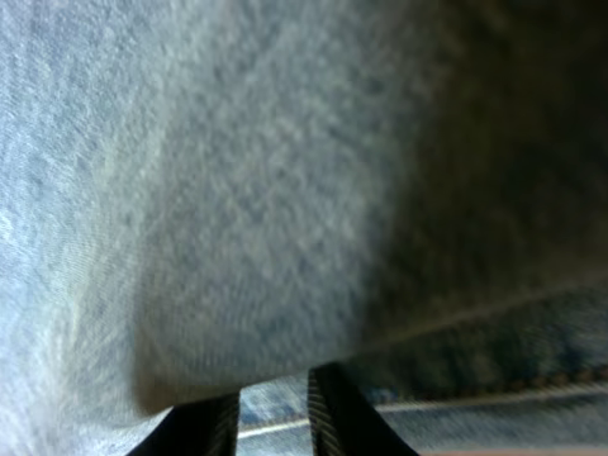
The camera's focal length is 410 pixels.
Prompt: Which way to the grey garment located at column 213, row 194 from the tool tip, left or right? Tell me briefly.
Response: Going by the photo, left.

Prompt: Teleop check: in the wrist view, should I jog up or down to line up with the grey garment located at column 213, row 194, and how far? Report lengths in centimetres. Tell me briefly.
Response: Target offset 4.5 centimeters up.

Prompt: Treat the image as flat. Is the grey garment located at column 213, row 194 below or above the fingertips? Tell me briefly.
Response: The grey garment located at column 213, row 194 appears above the fingertips in the image.

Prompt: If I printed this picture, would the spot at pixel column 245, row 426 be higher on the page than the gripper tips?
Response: No.

